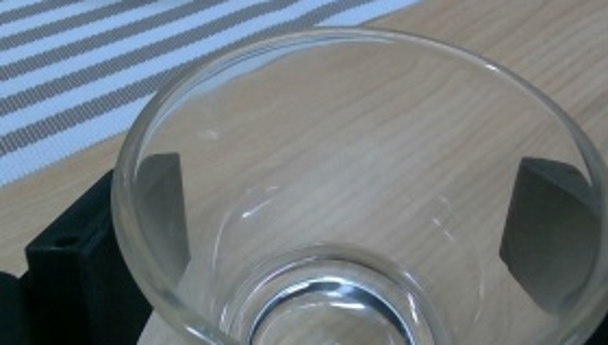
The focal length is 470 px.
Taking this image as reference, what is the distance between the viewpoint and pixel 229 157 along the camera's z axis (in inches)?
4.34

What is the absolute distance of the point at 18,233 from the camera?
16.0cm

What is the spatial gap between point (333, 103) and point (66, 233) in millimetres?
68

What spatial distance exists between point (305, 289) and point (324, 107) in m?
0.06

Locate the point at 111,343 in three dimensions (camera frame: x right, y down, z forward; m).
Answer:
(-0.030, 0.027, 0.074)

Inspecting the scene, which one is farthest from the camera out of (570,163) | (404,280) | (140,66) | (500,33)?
(500,33)

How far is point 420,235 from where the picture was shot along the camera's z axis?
0.435 ft

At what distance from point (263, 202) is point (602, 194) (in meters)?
0.08

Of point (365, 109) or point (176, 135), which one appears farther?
point (365, 109)

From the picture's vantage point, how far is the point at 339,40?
0.10 metres

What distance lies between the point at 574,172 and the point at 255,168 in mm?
71

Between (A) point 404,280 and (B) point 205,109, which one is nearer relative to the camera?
(B) point 205,109

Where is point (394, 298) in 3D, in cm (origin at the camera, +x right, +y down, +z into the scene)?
(2.6, 3.7, 13.7)

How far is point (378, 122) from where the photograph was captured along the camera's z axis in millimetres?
119

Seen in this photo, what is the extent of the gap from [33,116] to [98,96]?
0.03 meters

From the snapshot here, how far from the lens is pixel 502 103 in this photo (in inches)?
3.76

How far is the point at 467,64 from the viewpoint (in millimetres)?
97

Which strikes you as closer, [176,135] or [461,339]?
[176,135]

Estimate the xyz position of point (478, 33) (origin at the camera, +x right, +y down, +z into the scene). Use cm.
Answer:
(9.7, -7.8, 26.2)

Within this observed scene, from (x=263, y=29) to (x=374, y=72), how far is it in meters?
0.15

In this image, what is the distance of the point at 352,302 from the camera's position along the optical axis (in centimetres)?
13.7

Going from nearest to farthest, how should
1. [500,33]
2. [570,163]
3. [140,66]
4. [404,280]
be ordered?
[570,163] → [404,280] → [140,66] → [500,33]

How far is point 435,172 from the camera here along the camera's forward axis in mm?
120
